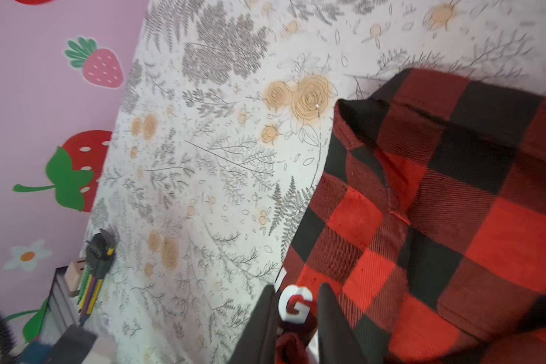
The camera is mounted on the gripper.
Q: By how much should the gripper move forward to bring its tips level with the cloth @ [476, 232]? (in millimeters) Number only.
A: 60
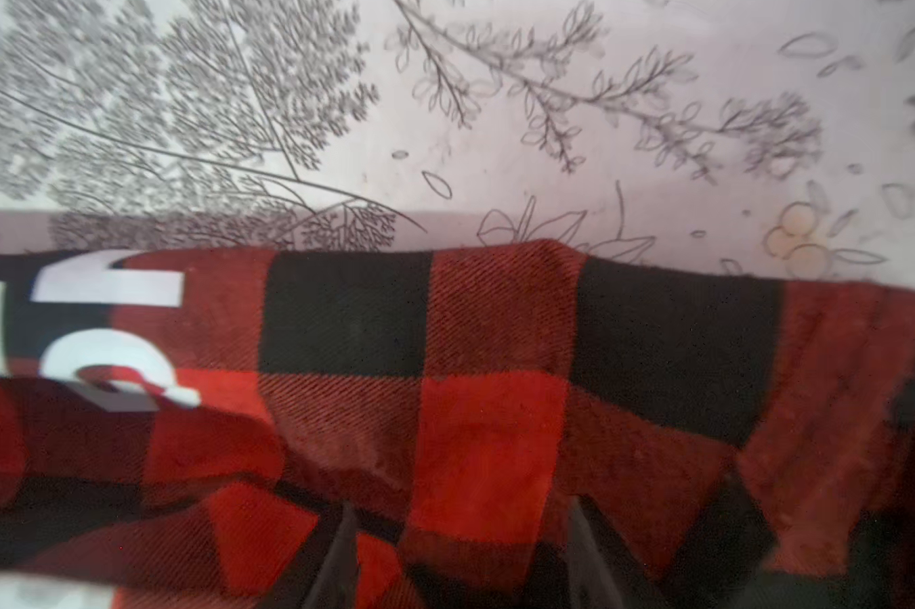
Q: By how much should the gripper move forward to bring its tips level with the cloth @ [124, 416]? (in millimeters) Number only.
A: 28
